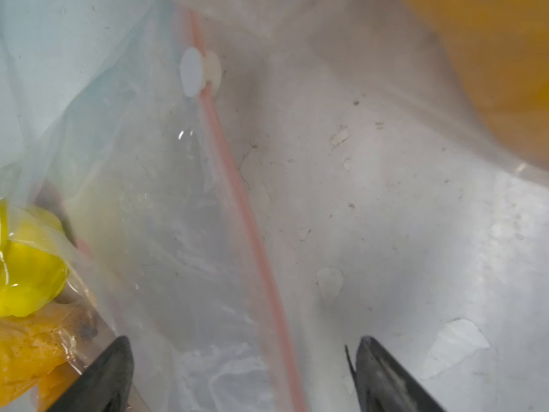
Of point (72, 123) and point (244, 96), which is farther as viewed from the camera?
point (72, 123)

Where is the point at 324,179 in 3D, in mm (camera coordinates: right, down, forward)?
(18, -10, 114)

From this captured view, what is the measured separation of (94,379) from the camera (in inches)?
2.89

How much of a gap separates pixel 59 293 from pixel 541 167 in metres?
0.244

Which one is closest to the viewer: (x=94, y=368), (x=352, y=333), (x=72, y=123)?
(x=94, y=368)

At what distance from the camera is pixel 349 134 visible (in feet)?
0.345

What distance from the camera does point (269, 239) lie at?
131 mm

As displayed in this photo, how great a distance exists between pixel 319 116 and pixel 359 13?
0.032 meters

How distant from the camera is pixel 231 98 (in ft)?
0.381

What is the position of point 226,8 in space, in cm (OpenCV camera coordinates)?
(-1.9, -7.0, 10.6)

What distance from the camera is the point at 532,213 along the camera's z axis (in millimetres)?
94

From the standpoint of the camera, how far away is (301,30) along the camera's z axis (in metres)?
0.099

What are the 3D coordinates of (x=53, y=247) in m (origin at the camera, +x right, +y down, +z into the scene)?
(-0.132, 0.023, 0.166)

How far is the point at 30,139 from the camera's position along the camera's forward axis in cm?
17.4

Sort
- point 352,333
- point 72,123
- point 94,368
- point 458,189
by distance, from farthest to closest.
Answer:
point 72,123, point 352,333, point 458,189, point 94,368

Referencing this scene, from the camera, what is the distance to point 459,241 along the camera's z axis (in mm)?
104

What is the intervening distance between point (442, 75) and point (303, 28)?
0.046 m

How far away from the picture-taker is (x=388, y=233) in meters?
0.112

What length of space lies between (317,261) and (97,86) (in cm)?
13.4

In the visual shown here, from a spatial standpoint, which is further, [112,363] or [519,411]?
[519,411]

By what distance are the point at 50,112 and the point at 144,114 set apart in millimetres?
74

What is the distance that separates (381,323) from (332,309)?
0.063 ft

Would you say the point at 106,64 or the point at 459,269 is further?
the point at 106,64
